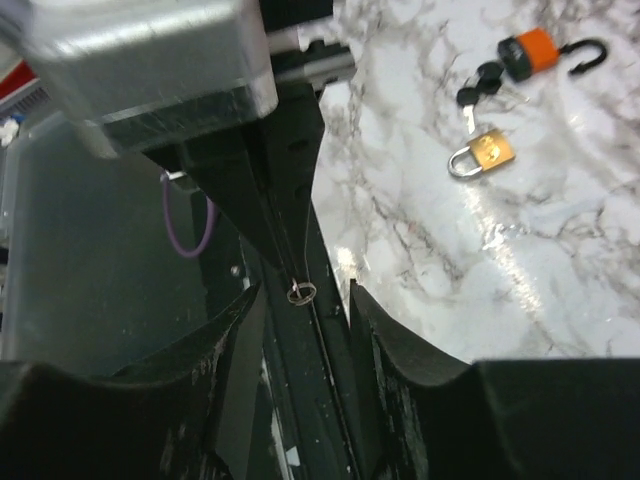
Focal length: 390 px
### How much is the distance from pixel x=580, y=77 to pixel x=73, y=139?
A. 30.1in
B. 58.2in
A

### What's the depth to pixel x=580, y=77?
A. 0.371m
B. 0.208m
A

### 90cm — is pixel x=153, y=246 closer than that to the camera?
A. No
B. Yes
B

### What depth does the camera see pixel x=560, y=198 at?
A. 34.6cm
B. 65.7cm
A

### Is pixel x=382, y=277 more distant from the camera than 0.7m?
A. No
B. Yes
A

